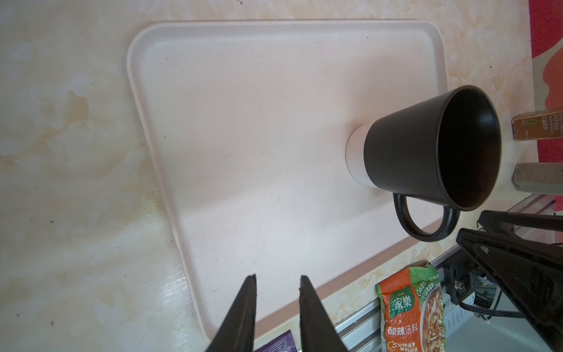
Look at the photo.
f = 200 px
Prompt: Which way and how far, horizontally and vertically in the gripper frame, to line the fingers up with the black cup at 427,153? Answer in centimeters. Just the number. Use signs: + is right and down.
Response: (10.2, -3.9)

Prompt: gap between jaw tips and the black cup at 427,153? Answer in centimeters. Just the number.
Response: 12.6

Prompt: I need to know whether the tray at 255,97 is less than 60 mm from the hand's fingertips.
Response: no

